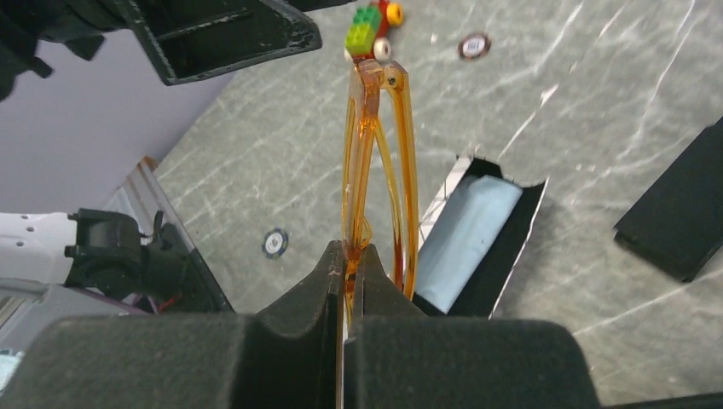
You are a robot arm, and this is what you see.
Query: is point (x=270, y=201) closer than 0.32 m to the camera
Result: no
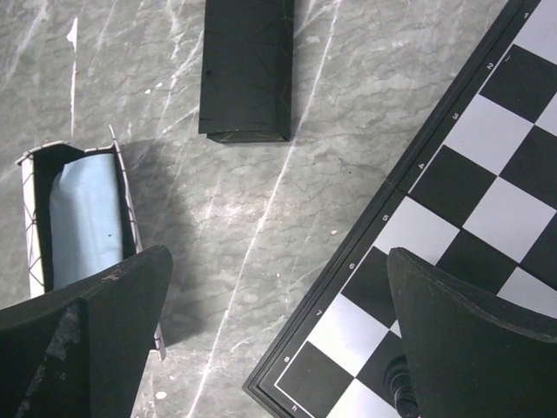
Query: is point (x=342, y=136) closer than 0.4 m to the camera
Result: yes
